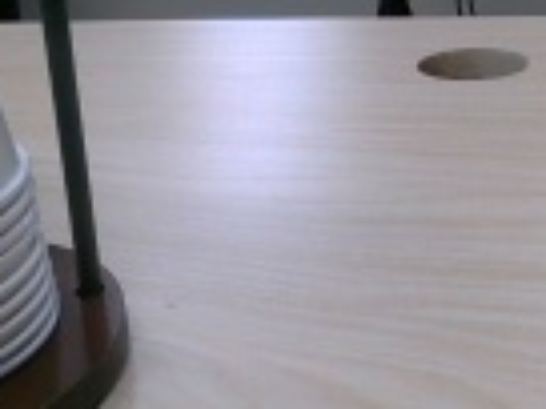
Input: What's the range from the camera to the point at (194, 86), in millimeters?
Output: About 439 mm
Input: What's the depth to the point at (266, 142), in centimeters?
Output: About 36.5 cm
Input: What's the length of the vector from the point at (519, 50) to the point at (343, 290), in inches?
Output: About 9.3 in
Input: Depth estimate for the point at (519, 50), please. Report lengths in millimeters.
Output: About 448 mm
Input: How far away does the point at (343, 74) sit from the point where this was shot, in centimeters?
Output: About 43.7 cm
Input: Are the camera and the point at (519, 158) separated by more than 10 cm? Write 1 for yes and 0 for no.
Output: 1
